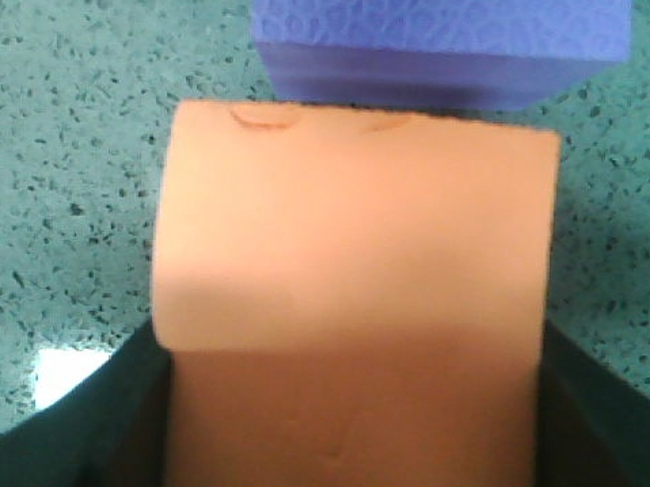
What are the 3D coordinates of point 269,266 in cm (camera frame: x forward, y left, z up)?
(9.7, 0.8, -0.3)

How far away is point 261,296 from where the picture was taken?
0.097 metres

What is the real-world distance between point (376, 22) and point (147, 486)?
7.5 centimetres

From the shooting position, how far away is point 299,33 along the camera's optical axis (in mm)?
104

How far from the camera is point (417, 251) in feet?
0.311

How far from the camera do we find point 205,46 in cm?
16.3

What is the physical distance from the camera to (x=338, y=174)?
96 millimetres

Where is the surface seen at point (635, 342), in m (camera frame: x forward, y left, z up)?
(0.165, -0.076, -0.024)

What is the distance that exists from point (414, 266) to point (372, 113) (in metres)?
0.023

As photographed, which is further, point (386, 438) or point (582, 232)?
point (582, 232)

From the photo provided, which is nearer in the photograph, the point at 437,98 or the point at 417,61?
the point at 417,61

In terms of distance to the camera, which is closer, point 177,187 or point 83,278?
point 177,187

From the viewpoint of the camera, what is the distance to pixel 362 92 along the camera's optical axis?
0.145m

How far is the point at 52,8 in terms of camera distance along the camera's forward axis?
16.3 cm

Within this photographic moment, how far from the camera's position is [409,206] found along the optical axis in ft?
0.312

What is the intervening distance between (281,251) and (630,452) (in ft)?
0.165

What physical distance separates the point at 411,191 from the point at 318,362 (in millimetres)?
28

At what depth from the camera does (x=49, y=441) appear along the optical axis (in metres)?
0.077

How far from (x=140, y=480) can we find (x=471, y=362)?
0.046 meters

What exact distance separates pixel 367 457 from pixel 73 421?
3.9 centimetres

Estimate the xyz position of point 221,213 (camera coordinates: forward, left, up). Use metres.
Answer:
(0.098, 0.015, 0.004)
